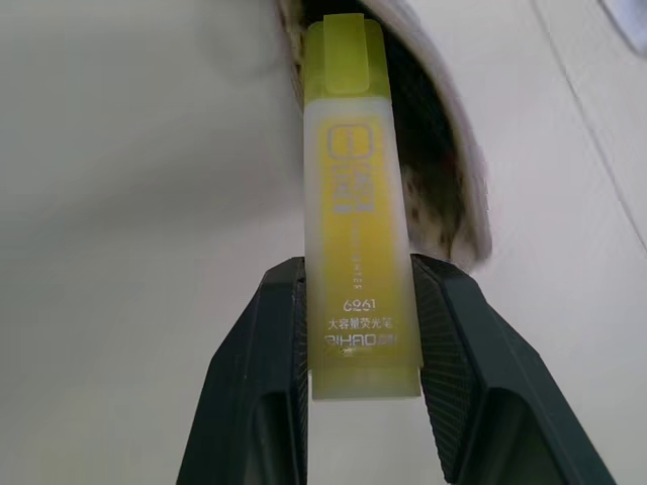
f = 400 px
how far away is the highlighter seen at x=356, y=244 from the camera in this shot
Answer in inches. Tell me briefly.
Measured from the camera, the highlighter seen at x=356, y=244 is 3.5 inches away.
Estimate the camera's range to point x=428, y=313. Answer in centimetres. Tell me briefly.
Point x=428, y=313 sits 7.8 centimetres from the camera.
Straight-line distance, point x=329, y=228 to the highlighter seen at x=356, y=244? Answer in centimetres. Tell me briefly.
The segment joining point x=329, y=228 and the highlighter seen at x=356, y=244 has a length of 0.7 centimetres.
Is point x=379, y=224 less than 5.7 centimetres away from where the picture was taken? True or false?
False
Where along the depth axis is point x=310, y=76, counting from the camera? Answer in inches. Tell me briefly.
The depth of point x=310, y=76 is 4.2 inches.
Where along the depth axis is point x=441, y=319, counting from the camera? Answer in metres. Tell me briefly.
In this image, the depth of point x=441, y=319 is roughly 0.071 metres.
